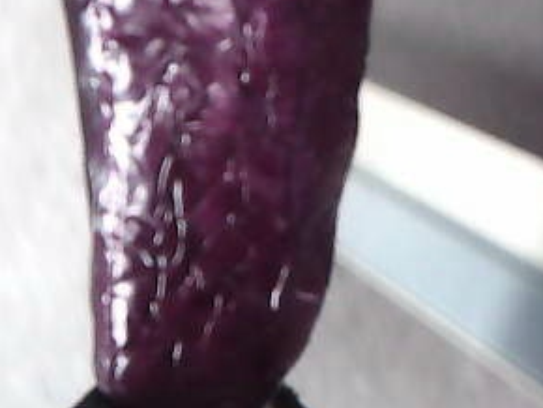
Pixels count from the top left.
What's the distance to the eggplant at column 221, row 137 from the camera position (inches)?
Depth: 4.0 inches.
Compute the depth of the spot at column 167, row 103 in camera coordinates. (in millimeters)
100 millimeters from the camera.
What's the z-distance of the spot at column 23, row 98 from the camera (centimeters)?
The camera is 45.5 centimeters from the spot at column 23, row 98.
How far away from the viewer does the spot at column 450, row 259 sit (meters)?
Roughly 0.203 meters.
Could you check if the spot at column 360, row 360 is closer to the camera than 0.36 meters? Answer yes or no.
yes
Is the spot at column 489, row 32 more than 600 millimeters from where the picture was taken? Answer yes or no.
no
